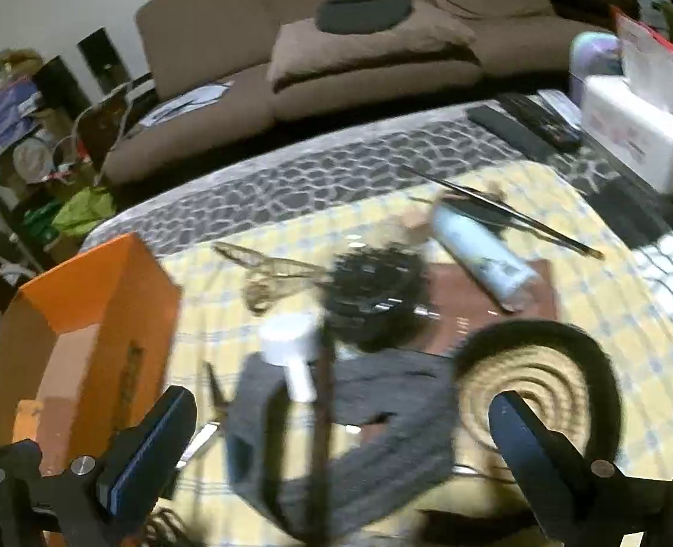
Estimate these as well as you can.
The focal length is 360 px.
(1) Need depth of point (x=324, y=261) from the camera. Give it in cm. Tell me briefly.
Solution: I'd estimate 34.6 centimetres.
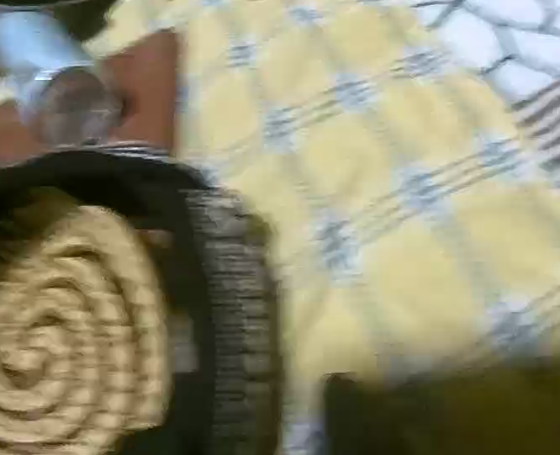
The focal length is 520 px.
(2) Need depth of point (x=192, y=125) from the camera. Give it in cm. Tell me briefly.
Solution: I'd estimate 17.8 centimetres.
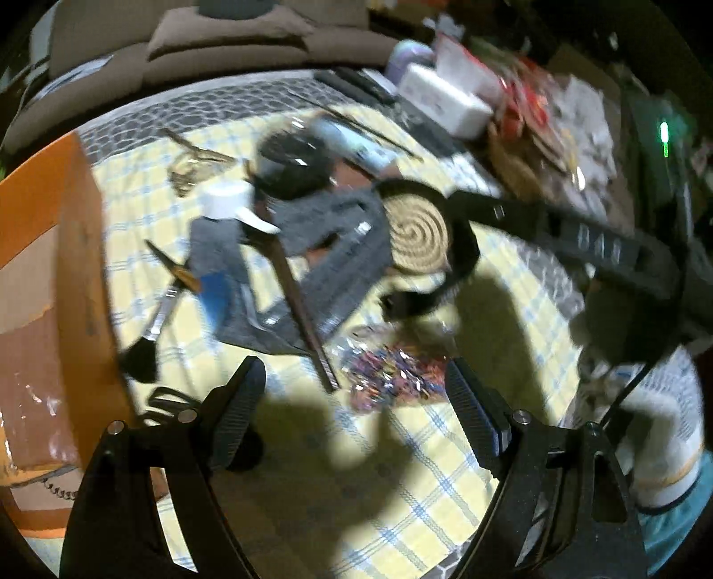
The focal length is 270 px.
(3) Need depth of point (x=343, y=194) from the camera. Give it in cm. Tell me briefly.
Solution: I'd estimate 22.4 centimetres.
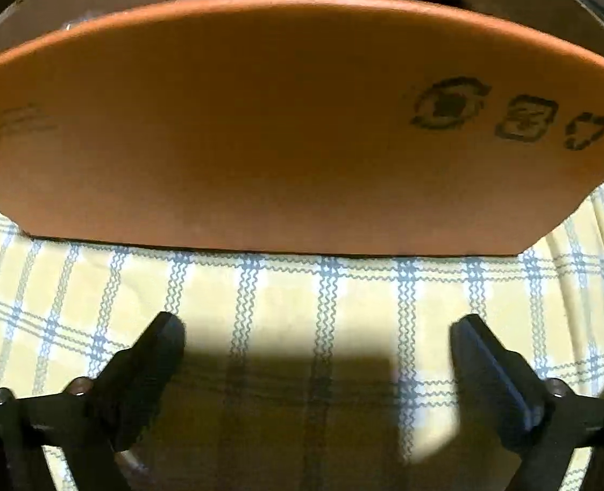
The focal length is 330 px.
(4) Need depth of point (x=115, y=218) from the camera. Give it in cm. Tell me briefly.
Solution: I'd estimate 10.4 centimetres.
